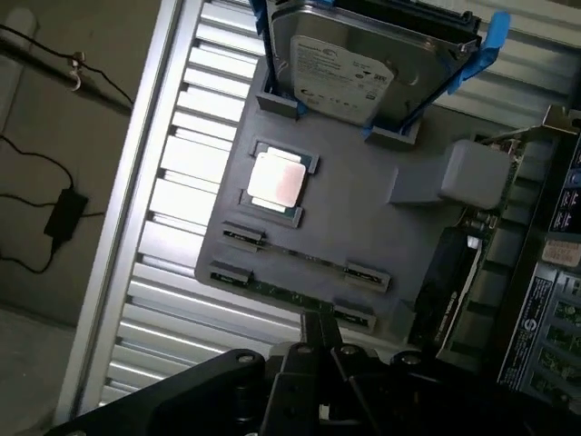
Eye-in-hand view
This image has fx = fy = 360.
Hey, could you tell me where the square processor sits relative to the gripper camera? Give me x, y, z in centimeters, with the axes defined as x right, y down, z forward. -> (-1.0, -3.7, 29.6)
